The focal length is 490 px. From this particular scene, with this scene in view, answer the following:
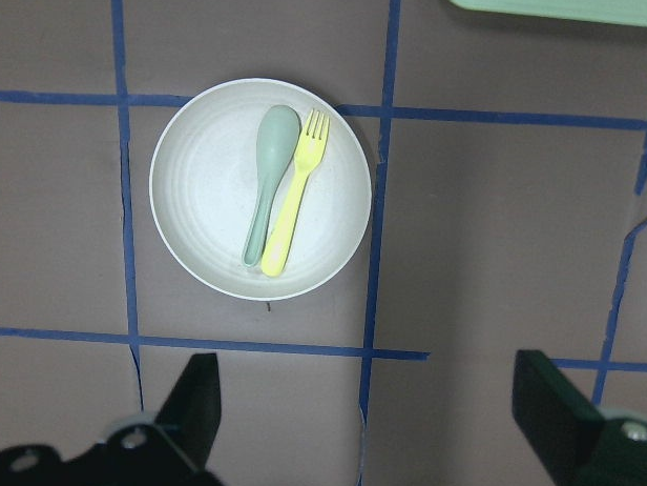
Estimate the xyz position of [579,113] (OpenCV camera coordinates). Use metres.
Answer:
(0.224, -0.114, 0.427)

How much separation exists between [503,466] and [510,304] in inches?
7.26

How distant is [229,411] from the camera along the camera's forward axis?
1.690 ft

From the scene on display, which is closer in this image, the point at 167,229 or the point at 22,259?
the point at 167,229

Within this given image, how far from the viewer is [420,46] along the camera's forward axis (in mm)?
419

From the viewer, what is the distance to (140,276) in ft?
1.582

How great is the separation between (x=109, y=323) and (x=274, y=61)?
0.988 ft

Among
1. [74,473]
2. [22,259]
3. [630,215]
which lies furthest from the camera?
[22,259]

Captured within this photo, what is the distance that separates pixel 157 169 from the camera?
1.411 ft

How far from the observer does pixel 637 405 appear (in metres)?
0.494

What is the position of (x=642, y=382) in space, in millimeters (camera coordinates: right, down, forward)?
(321, 140, 488)

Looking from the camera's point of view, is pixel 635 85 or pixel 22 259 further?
pixel 22 259

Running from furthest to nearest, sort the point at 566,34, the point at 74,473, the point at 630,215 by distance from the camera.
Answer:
the point at 630,215 → the point at 566,34 → the point at 74,473

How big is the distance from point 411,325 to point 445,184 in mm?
141

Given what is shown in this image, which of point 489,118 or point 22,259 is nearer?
point 489,118

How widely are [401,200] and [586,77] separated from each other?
189 mm

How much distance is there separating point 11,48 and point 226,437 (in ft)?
1.386

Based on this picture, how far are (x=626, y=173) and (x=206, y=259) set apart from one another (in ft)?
1.285

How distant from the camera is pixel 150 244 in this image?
475 millimetres

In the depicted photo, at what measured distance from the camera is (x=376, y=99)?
17.02 inches

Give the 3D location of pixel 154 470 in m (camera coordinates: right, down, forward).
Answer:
(-0.031, 0.041, 0.089)

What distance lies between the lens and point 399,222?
0.459m

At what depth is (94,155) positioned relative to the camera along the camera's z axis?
0.454m
